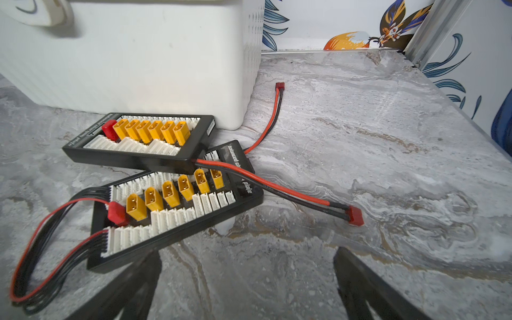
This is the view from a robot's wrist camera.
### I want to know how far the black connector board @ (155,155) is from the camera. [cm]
15.9

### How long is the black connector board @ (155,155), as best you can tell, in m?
0.145

